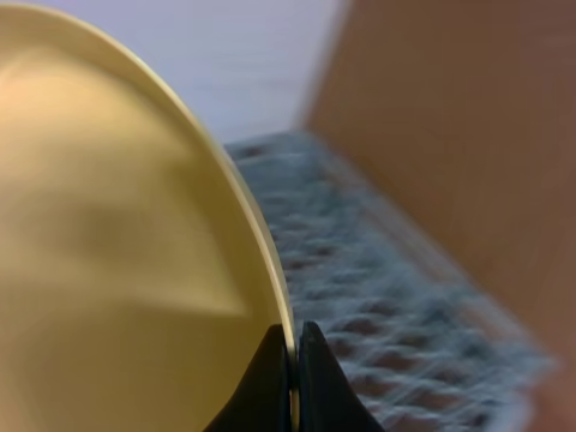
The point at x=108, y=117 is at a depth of 11.5 centimeters.
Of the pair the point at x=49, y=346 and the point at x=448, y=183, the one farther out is the point at x=448, y=183.
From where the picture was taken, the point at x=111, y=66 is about 11.1 centimeters away.
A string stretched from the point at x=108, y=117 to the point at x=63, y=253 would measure 4.8 centimeters.
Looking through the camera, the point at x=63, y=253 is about 12.6 centimeters away.
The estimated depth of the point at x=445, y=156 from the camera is 55.2 centimeters.
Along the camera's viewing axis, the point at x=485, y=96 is 49.5 centimeters out.
